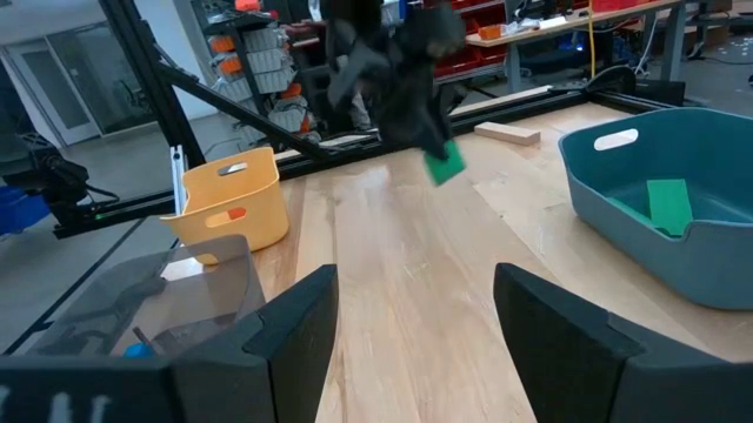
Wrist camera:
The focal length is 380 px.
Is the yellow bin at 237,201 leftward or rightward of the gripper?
left
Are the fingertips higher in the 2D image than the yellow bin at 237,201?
no
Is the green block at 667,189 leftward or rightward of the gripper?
right
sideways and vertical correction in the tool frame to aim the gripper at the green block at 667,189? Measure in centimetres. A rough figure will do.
right 26 cm, down 5 cm
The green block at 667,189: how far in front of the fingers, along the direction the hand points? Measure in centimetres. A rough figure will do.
approx. 24 cm
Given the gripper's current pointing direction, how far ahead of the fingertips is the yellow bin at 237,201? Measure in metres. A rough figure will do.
approx. 0.31 m
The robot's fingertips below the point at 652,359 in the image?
no
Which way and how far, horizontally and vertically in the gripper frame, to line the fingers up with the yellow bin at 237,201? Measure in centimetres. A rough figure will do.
left 17 cm, down 8 cm
